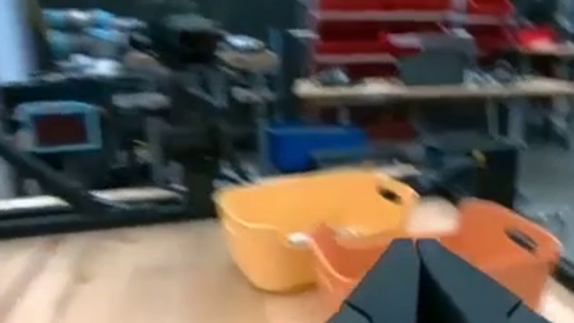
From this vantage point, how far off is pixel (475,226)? 53.4cm
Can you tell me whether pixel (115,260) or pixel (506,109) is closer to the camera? Pixel (115,260)
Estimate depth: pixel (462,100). 296.9cm
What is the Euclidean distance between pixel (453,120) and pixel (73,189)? 294.2cm
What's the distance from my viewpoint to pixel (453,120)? 329.9cm
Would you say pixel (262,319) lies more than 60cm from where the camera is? Nope
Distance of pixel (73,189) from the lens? 72.1cm
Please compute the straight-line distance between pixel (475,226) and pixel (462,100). 261.6cm
